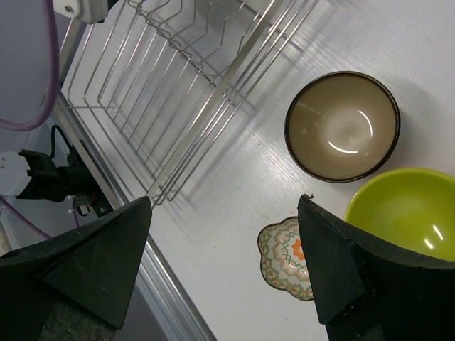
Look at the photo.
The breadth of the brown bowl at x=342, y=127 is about 11 cm.
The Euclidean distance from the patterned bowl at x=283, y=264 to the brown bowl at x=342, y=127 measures 19 cm.
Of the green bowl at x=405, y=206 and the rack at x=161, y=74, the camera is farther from the rack.
